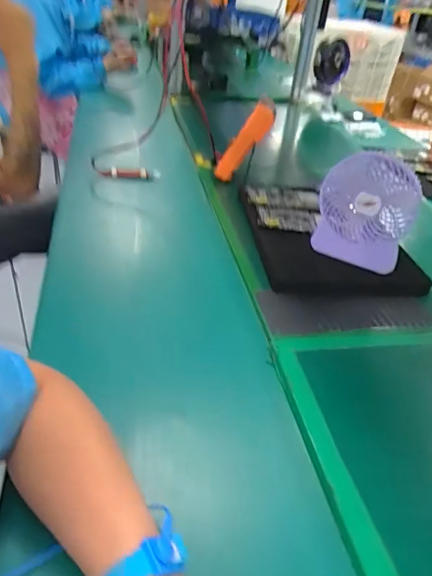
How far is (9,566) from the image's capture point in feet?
1.157

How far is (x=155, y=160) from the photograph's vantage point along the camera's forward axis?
122.6 cm

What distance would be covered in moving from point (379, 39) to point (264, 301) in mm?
2351

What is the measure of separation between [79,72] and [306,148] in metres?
0.918

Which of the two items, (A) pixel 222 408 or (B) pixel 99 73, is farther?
(B) pixel 99 73

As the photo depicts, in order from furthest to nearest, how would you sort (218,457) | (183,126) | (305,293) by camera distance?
(183,126), (218,457), (305,293)

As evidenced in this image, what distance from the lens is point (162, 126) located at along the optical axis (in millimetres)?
1212

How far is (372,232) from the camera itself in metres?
0.693

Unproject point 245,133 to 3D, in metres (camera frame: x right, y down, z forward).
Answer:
(0.061, -0.319, 0.932)

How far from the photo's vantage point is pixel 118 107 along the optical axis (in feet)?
5.296

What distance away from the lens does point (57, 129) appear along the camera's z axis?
1.878m

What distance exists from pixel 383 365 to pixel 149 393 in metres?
0.591

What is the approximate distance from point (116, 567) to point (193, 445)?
66.6 centimetres

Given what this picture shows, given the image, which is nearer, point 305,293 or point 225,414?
point 305,293

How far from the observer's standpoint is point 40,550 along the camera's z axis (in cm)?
36.1

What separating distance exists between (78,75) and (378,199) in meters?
1.475

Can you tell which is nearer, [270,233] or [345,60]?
[270,233]

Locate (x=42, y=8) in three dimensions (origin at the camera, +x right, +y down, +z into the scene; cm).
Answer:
(-64.0, -103.2, 166.7)

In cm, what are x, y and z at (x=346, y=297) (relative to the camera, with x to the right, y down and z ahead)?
(19.2, 1.4, 66.7)

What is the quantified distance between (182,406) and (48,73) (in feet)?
4.628

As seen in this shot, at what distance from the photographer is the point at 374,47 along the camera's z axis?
2506mm

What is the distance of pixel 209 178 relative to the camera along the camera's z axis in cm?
100.9

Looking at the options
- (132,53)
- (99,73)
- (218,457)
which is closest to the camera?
(218,457)
